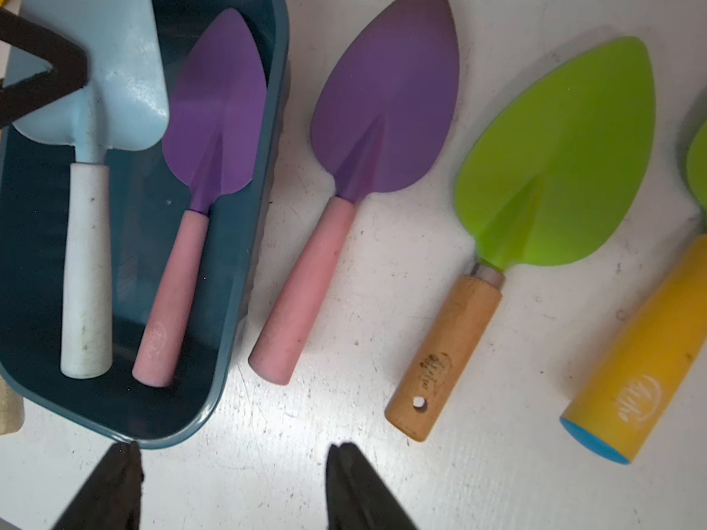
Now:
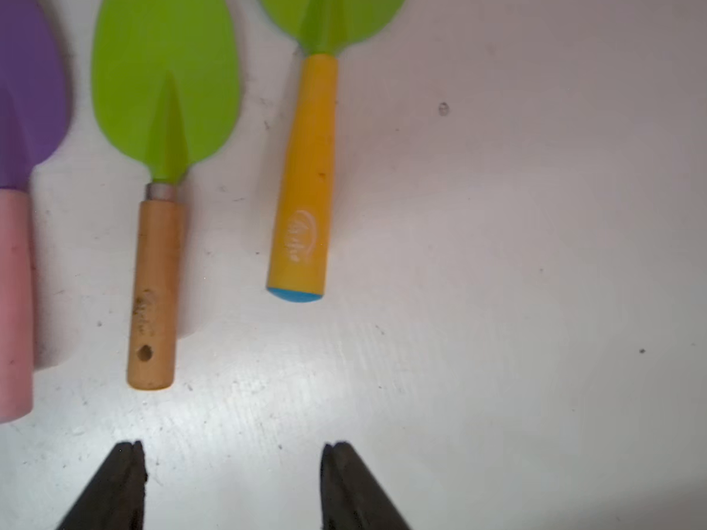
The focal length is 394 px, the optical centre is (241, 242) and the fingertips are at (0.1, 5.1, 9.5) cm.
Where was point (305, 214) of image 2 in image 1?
[654, 384]
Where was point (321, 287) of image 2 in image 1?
[633, 456]
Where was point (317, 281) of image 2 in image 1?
[634, 448]
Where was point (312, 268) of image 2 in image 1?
[636, 435]
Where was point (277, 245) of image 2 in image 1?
[600, 390]
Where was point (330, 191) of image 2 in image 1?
[685, 373]
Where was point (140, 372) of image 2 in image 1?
[409, 417]
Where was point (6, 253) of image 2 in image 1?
[329, 253]
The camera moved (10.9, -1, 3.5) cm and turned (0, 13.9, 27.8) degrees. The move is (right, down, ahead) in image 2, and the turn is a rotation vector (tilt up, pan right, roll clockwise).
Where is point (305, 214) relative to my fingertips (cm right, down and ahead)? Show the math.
Same point in image 1: (654, 384)
Lens distortion: small
With the camera's turn undone = (654, 384) rotated by (0, -13.9, -27.8) degrees = (507, 208)
Disparity in x = 507 - 305 = 202 px
Pixels from centre = 507 - 241 = 266 px
Depth = (focal length × move right - pixels from centre × move ahead) / disparity = (394 × 10.9 - 266 × 3.5) / 202 = (4294.6 - 931) / 202 = 3363.6 / 202 = 16.7 cm
Right of the camera = (x - centre x) × depth / focal length = (305 - 241) × 16.7 / 394 = 2.7 cm
Down from the camera = (y - centre y) × depth / focal length = (214 - 242) × 16.7 / 394 = -1.2 cm
From the fingertips = (right, down, depth) - fingertips = (2.7, -1.2, 16.7) - (0.1, 5.1, 9.5) = (2.6, -6.3, 7.2) cm
Between the fingers? no
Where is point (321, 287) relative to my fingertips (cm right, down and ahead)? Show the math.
Same point in image 1: (633, 456)
Lens distortion: small
With the camera's turn undone = (633, 456) rotated by (0, -13.9, -27.8) degrees = (520, 267)
Disparity in x = 520 - 321 = 199 px
Pixels from centre = 520 - 241 = 279 px
Depth = (focal length × move right - pixels from centre × move ahead) / disparity = (394 × 10.9 - 279 × 3.5) / 199 = (4294.6 - 976.5) / 199 = 3318.1 / 199 = 16.7 cm
Right of the camera = (x - centre x) × depth / focal length = (321 - 241) × 16.7 / 394 = 3.4 cm
Down from the camera = (y - centre y) × depth / focal length = (287 - 242) × 16.7 / 394 = 1.9 cm
From the fingertips = (right, down, depth) - fingertips = (3.4, 1.9, 16.7) - (0.1, 5.1, 9.5) = (3.3, -3.2, 7.2) cm
Between the fingers? no
